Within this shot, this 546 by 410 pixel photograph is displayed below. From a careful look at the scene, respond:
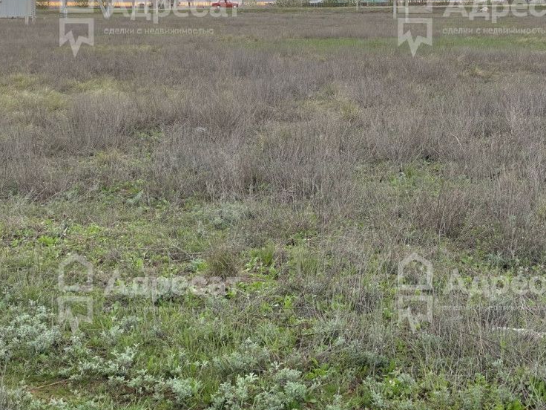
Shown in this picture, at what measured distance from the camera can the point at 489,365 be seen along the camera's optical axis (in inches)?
143

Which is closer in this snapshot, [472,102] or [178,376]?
[178,376]

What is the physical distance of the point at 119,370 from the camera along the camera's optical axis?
384cm

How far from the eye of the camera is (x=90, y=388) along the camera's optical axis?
377 centimetres

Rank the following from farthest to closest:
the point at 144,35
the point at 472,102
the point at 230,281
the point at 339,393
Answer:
the point at 144,35 → the point at 472,102 → the point at 230,281 → the point at 339,393

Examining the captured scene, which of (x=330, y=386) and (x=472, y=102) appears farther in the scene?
(x=472, y=102)

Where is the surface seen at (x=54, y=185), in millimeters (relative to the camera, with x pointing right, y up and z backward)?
(-2339, 221, -7405)

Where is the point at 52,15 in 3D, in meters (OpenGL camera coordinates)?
(-21.48, 18.46, -66.03)

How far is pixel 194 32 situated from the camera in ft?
116

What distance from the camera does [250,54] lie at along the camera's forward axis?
2070 centimetres

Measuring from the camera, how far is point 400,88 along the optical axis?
14117 mm

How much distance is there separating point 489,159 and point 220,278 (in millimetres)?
4329

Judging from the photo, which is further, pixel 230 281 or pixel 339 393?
pixel 230 281

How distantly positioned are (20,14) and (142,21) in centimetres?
2590

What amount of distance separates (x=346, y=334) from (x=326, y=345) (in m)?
0.14

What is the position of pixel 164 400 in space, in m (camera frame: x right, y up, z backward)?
(-0.56, -1.00, -3.60)

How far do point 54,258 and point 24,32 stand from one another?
110ft

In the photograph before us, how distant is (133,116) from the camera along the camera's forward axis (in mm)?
10987

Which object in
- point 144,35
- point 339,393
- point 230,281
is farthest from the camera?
point 144,35

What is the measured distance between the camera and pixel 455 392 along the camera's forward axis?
3.43 metres

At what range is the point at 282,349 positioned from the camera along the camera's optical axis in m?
3.97

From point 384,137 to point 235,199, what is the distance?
9.65ft

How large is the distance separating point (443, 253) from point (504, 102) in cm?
720
